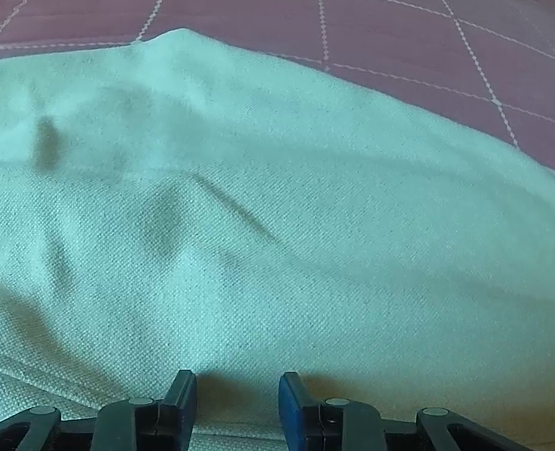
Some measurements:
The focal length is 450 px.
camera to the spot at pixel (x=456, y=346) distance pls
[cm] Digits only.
17.3

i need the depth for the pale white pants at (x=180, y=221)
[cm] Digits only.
18.7

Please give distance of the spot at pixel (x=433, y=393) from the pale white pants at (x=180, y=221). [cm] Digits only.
12.6

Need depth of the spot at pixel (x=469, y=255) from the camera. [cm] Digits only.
21.1

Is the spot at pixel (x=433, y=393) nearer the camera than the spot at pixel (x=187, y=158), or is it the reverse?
spot at pixel (x=433, y=393)

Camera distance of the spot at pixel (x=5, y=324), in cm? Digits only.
14.4

